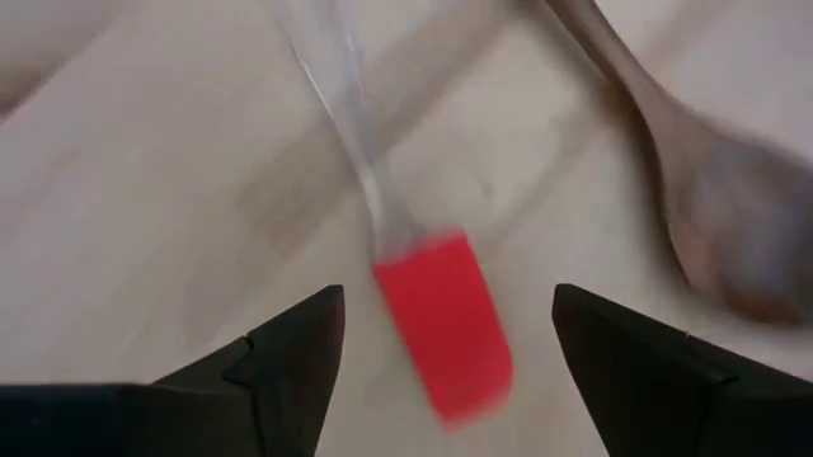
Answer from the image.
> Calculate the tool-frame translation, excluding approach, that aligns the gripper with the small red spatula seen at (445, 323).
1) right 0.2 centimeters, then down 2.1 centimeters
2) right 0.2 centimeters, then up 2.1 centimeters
1
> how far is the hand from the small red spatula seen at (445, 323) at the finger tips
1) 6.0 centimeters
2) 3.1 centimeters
2
